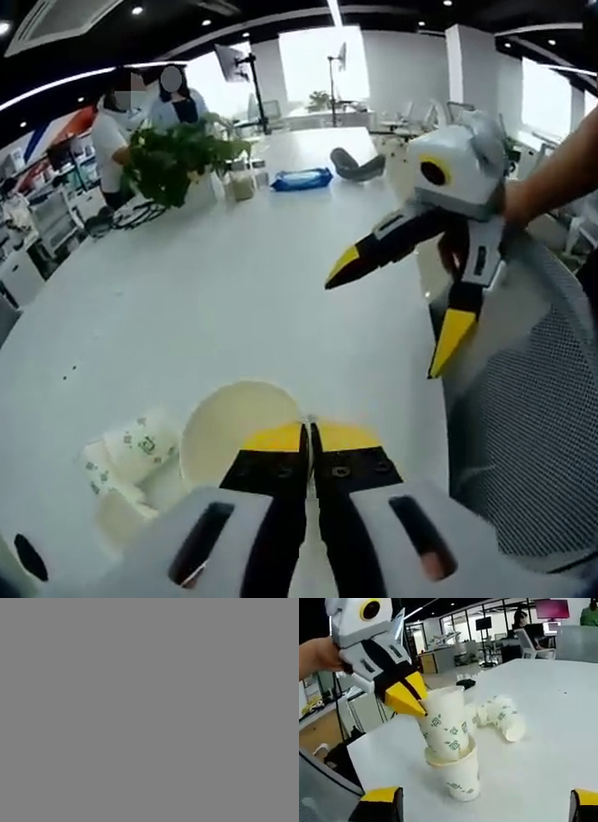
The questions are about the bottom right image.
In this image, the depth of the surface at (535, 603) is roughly 2.2 meters.
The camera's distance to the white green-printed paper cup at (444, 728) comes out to 0.2 meters.
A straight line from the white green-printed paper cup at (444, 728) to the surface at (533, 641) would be 2.2 meters long.
